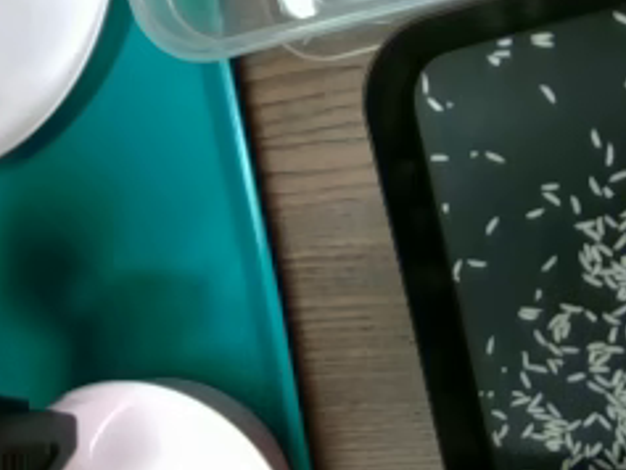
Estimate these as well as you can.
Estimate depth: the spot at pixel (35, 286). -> 35.5 centimetres
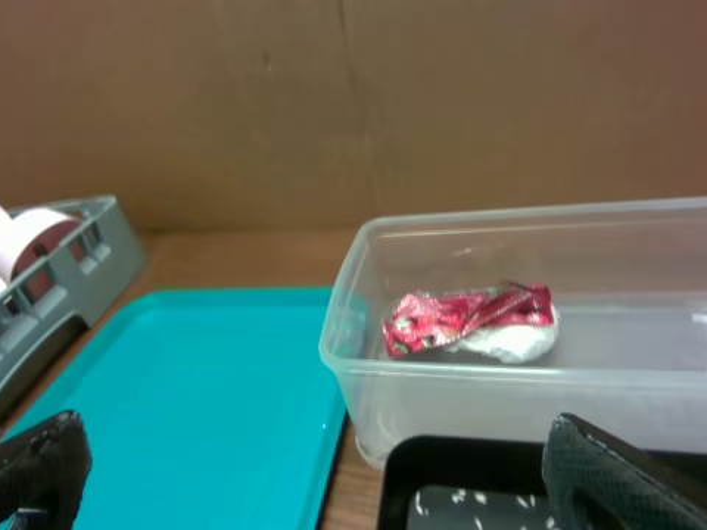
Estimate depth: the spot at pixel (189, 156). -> 66.4 centimetres
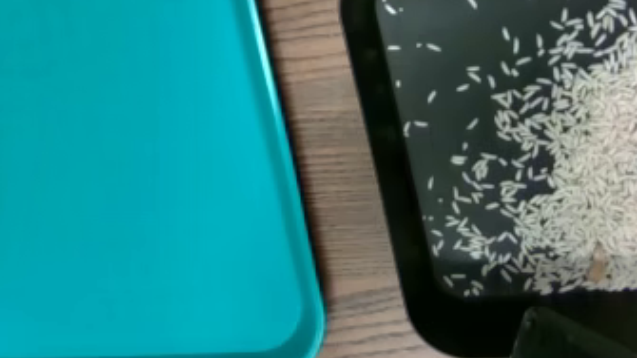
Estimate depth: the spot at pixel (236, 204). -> 34.5 centimetres
